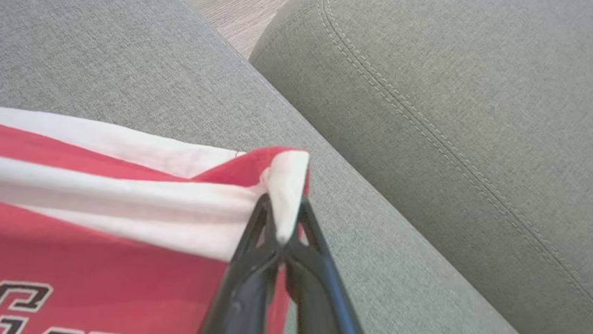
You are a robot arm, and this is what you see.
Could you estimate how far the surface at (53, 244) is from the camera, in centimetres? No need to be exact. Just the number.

11

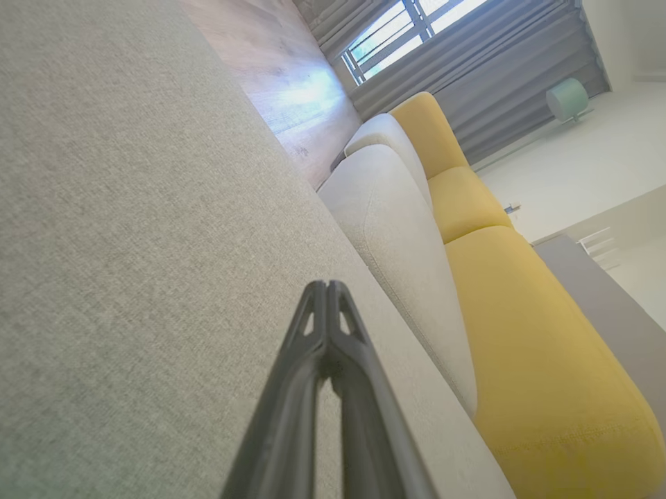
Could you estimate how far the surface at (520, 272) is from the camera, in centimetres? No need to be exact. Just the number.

123

